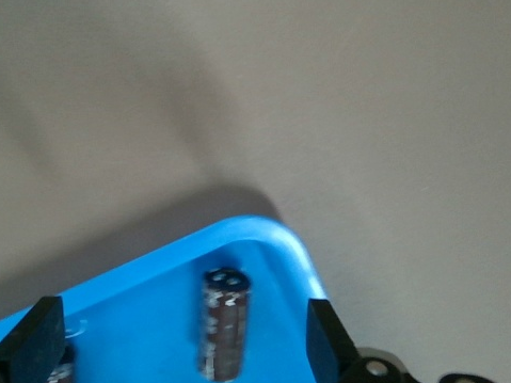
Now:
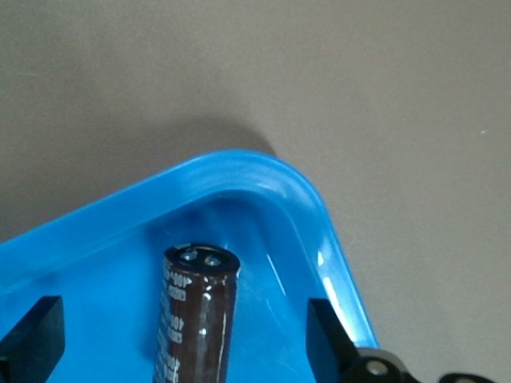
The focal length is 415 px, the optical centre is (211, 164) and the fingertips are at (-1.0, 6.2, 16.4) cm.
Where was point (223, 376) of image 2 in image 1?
[243, 353]
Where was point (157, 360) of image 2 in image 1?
[198, 343]
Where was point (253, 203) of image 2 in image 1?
[260, 246]
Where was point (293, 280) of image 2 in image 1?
[290, 293]
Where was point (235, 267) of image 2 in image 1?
[249, 285]
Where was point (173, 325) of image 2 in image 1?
[208, 323]
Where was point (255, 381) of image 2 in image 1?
[266, 358]
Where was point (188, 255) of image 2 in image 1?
[218, 277]
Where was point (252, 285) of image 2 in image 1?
[262, 295]
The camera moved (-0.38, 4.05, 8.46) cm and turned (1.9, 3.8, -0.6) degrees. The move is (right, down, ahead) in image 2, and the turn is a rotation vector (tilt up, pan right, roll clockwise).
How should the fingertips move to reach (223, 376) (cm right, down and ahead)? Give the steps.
In image 1: (243, 353)
Lens distortion: small, but the point shifts too little to triangulate reliably
Depth by eye ~ 15.4 cm
Right of the camera = (x - centre x) * depth / focal length = (223 - 211) * 15.4 / 415 = 0.4 cm
Down from the camera = (y - centre y) * depth / focal length = (376 - 164) * 15.4 / 415 = 7.9 cm
Offset = (right, down, depth) - fingertips = (0.4, 7.9, 15.4) - (-1.0, 6.2, 16.4) = (1.4, 1.7, -1.0) cm
Between the fingers? maybe
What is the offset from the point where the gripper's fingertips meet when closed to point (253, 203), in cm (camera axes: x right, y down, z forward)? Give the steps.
In image 1: (260, 246)
Lens distortion: small
Corrected for the turn = (260, 246) rotated by (-1.9, -3.8, 0.6) degrees = (232, 260)
Disparity in y = 260 - 203 = 57 px
Pixels from centre = 260 - 164 = 96 px
Depth = (focal length * move down - pixels from centre * move ahead) / disparity = (415 * 4.05 - 96 * 8.46) / 57 = (1680.75 - 812.16) / 57 = 868.59 / 57 = 15.2 cm
Right of the camera = (x - centre x) * depth / focal length = (253 - 211) * 15.2 / 415 = 1.5 cm
Down from the camera = (y - centre y) * depth / focal length = (203 - 164) * 15.2 / 415 = 1.4 cm
Offset = (right, down, depth) - fingertips = (1.5, 1.4, 15.2) - (-1.0, 6.2, 16.4) = (2.5, -4.8, -1.2) cm
Between the fingers? no
